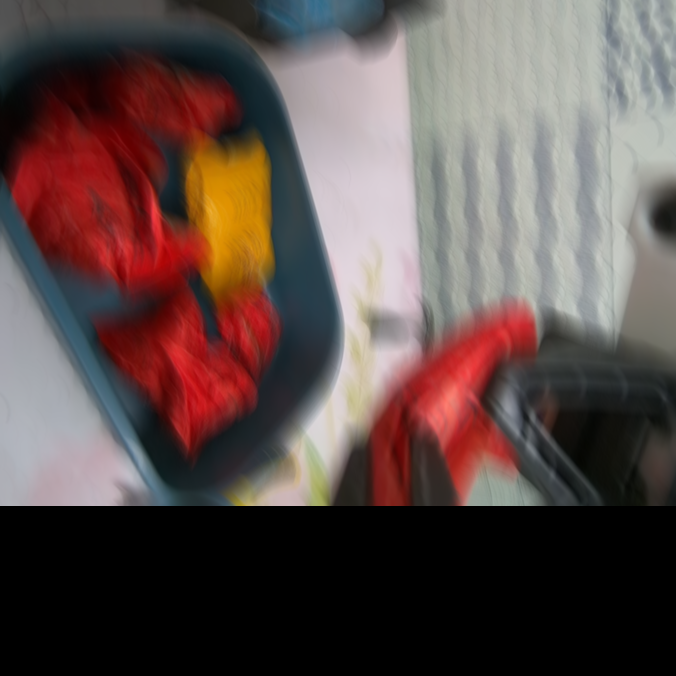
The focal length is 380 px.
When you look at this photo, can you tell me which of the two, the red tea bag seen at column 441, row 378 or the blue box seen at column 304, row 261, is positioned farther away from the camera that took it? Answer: the blue box
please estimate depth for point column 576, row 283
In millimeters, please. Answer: roughly 522 millimetres
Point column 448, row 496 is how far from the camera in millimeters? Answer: roughly 71 millimetres
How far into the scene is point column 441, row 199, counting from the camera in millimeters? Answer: roughly 635 millimetres
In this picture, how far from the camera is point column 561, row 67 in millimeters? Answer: roughly 495 millimetres
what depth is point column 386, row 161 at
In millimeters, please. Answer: roughly 515 millimetres
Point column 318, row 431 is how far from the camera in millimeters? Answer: roughly 406 millimetres
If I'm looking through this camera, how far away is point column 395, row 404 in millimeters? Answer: roughly 93 millimetres
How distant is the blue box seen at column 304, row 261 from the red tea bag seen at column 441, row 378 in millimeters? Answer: roughly 225 millimetres
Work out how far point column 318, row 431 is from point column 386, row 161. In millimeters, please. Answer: roughly 320 millimetres
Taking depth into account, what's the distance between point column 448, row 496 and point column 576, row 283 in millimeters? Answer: roughly 558 millimetres
